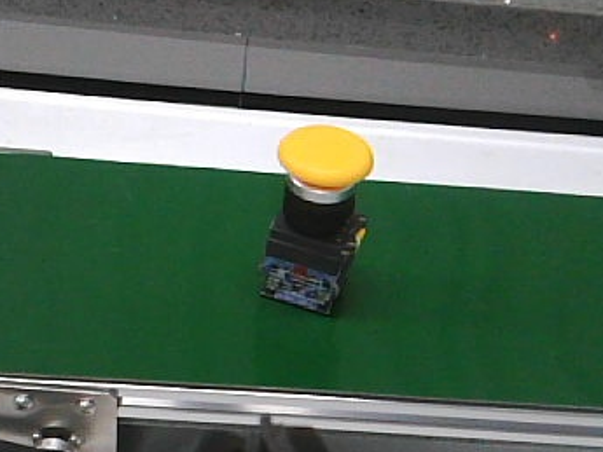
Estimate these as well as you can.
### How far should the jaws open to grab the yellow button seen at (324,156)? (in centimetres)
approximately 4 centimetres

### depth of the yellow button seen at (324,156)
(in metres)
approximately 0.33 metres

